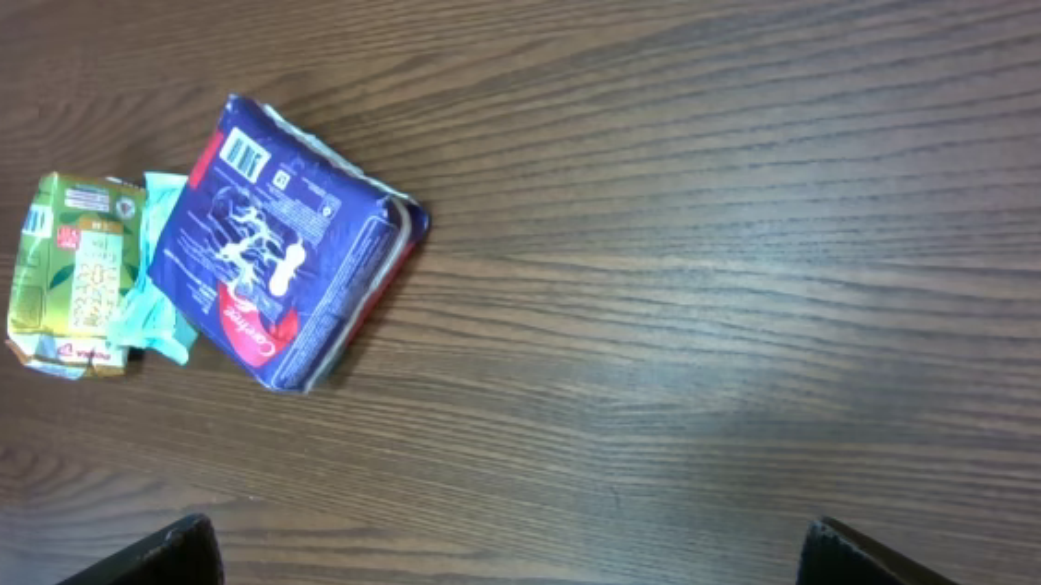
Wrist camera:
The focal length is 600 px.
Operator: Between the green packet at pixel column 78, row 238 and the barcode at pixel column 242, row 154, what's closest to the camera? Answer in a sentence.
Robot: Measured from the camera, the closer of the green packet at pixel column 78, row 238 and the barcode at pixel column 242, row 154 is the barcode.
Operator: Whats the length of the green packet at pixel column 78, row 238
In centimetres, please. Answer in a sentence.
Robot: Judging from the image, the green packet at pixel column 78, row 238 is about 13.4 centimetres long.
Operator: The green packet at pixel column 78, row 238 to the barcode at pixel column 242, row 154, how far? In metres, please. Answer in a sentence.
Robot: The Euclidean distance from the green packet at pixel column 78, row 238 to the barcode at pixel column 242, row 154 measures 0.161 metres.
